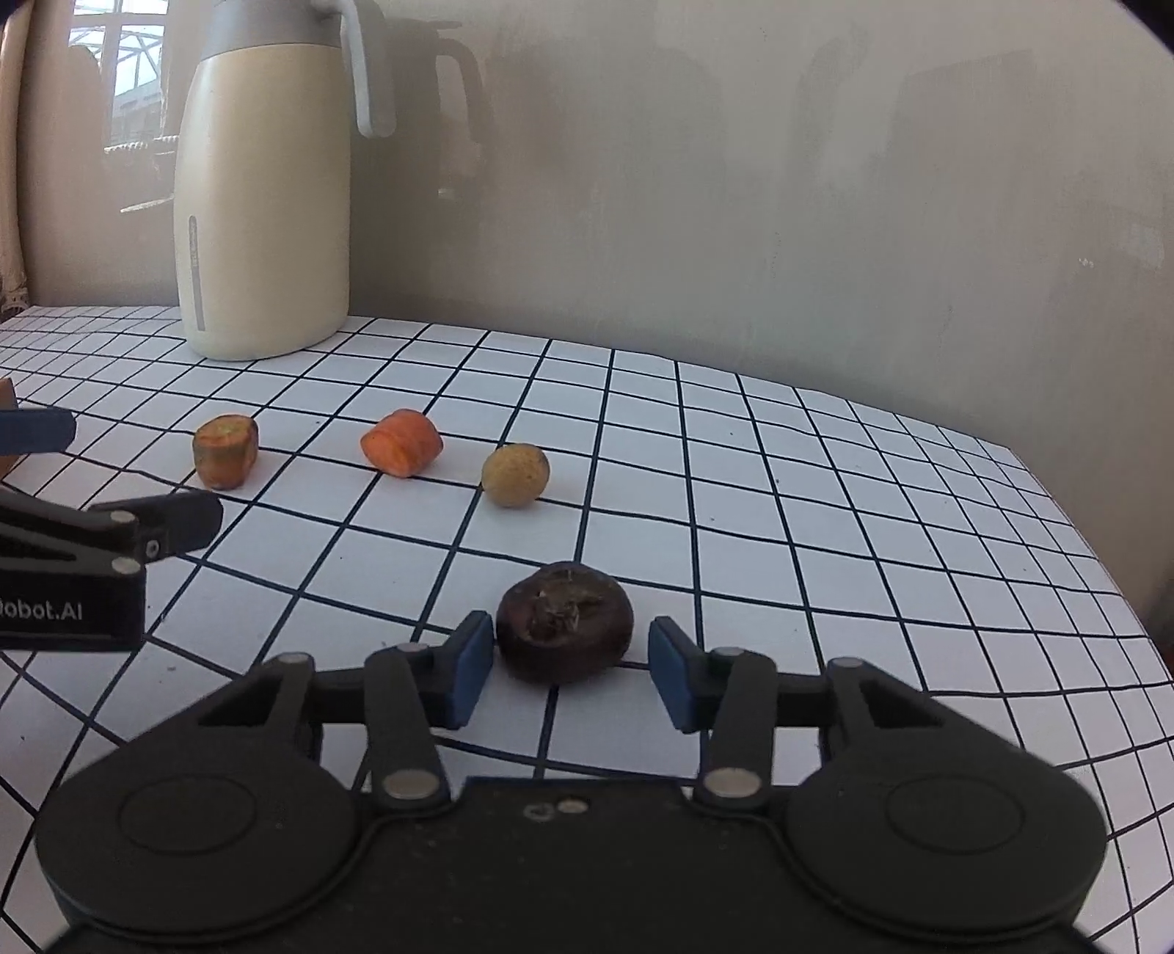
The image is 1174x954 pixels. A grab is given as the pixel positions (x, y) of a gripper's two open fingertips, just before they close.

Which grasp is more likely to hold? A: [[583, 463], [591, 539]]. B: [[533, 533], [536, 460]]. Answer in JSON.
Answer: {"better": "B", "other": "misses"}

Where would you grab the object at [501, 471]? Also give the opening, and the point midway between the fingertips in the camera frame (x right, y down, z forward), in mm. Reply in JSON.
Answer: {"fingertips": [[434, 506], [591, 486]], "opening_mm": 69, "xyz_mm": [-24, -1, 227]}

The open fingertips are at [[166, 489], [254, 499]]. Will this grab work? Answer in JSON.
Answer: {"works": false, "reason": "slips"}

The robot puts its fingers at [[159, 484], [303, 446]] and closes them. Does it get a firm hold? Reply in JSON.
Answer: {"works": true}

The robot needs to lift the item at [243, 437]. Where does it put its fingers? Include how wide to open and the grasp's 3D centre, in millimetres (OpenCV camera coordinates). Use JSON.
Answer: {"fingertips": [[189, 461], [274, 467]], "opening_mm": 50, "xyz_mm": [-161, -16, 218]}

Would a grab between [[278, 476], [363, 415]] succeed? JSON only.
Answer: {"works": false, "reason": "misses"}

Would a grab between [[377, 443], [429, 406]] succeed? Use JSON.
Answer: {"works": false, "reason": "finger_hits_object"}

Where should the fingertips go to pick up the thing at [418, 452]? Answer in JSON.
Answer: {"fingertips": [[352, 446], [442, 481]]}

